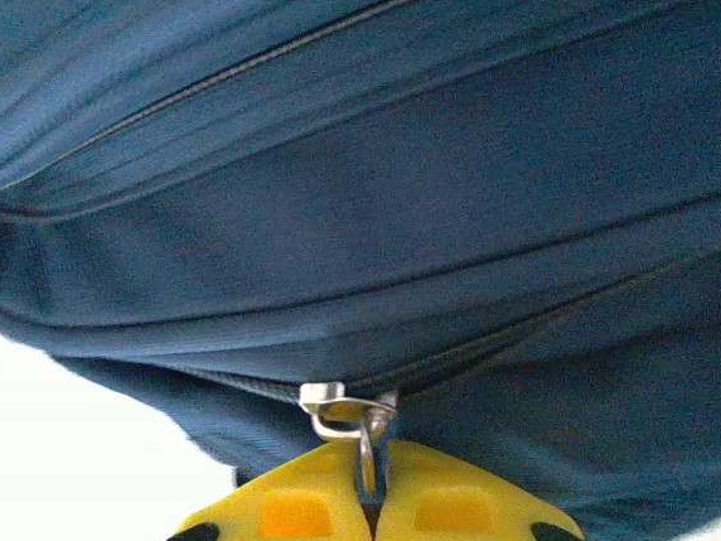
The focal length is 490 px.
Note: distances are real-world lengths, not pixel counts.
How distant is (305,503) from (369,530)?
1.3cm

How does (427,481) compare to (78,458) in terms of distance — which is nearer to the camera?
(427,481)

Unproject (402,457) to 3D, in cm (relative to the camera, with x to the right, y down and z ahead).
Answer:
(0.7, 3.2, 8.2)

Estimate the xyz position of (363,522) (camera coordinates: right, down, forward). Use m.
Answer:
(0.000, 0.033, 0.063)

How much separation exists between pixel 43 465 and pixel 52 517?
2.9cm

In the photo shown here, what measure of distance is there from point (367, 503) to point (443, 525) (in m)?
0.012

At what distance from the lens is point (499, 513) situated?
6.5 cm

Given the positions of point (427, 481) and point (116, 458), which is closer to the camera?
point (427, 481)

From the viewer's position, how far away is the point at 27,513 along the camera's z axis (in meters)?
0.276

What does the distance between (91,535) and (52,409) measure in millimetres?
69

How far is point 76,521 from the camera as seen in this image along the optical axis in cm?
25.8

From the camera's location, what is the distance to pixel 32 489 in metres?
0.272

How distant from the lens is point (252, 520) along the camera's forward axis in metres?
0.064

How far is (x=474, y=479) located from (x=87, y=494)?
25.4cm

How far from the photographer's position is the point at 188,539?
0.060m

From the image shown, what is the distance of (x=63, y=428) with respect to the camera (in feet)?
0.834

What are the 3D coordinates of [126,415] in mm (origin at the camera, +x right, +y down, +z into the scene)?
(-111, 69, 233)

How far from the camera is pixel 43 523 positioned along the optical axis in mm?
270

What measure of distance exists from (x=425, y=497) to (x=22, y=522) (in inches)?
12.25

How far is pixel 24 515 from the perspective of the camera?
0.277 metres
